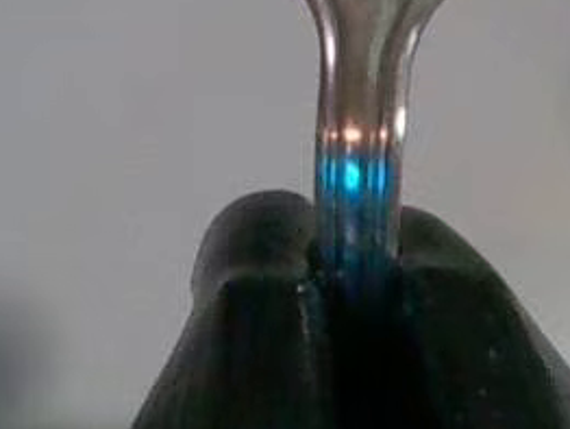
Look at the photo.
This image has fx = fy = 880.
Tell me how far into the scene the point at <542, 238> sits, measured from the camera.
16.0 centimetres.
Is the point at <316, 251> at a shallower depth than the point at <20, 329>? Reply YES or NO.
YES.
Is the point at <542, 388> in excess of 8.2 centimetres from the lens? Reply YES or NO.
NO.
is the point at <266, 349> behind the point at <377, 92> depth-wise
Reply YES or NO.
NO.
